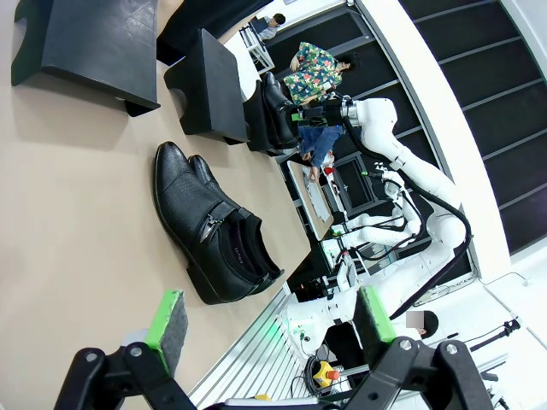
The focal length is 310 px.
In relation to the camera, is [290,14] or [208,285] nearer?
[208,285]

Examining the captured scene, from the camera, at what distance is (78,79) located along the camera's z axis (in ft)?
0.923

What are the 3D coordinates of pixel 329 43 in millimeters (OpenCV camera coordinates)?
(968, -2600, 4264)

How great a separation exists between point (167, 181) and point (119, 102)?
0.543 ft

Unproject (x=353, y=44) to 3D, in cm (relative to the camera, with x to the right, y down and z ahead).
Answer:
(131.6, -254.3, 413.6)

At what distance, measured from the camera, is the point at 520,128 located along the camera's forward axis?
346.3 centimetres

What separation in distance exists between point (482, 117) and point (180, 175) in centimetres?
477.7

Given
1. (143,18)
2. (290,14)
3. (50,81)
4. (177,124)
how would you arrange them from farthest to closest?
(290,14)
(177,124)
(143,18)
(50,81)

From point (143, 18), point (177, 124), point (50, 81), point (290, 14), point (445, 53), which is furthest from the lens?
point (290, 14)

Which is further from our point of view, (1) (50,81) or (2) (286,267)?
(2) (286,267)

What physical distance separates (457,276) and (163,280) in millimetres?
5163

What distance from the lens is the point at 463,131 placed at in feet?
12.394

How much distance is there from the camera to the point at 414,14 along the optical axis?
3686mm

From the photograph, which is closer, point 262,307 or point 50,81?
point 50,81

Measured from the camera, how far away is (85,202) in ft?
1.056

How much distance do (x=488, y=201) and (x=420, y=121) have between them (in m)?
1.587

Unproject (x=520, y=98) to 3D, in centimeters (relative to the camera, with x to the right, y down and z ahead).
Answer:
(390.0, -173.8, 337.8)

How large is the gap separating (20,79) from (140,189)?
0.242m

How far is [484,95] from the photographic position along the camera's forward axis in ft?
11.741

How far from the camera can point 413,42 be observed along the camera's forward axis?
12.401ft

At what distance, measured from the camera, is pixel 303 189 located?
2.394 meters

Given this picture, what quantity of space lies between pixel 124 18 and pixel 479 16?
5438 millimetres

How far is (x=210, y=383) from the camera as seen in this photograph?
596 millimetres
